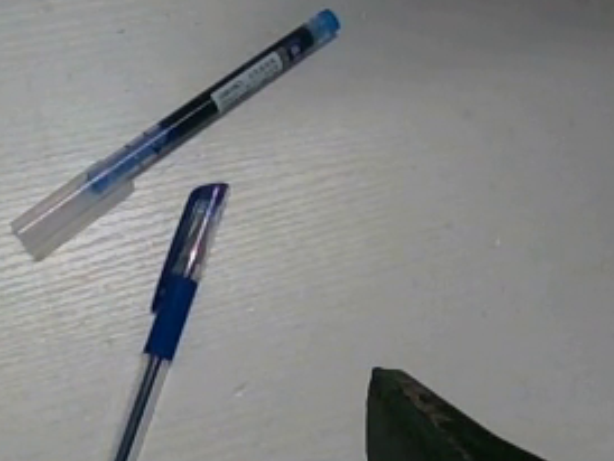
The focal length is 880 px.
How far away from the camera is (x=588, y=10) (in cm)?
36.7

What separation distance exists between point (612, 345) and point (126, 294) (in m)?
0.180

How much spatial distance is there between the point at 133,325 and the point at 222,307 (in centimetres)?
3.2

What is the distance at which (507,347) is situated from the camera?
0.329 meters

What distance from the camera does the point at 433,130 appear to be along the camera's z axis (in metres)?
0.341

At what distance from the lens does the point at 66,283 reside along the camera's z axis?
29.8cm

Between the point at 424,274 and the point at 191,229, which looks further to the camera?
the point at 424,274

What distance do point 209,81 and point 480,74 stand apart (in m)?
0.104

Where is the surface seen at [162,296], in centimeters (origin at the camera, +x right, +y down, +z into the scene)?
(-5.0, 2.3, 30.2)

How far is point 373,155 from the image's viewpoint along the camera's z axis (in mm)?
334

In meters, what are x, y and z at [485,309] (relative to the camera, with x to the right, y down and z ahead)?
(0.064, 0.029, 0.331)

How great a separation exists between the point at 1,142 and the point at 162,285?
0.077 metres

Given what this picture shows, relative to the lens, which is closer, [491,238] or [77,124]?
[77,124]

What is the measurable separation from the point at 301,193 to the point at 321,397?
2.90 inches

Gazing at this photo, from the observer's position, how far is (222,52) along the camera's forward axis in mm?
329

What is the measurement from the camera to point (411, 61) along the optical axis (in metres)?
0.345

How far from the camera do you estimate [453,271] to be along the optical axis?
0.331m

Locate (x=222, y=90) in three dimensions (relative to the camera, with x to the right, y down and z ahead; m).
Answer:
(-0.031, -0.050, 0.318)

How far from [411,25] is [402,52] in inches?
0.46

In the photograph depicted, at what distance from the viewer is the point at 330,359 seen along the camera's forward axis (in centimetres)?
31.4
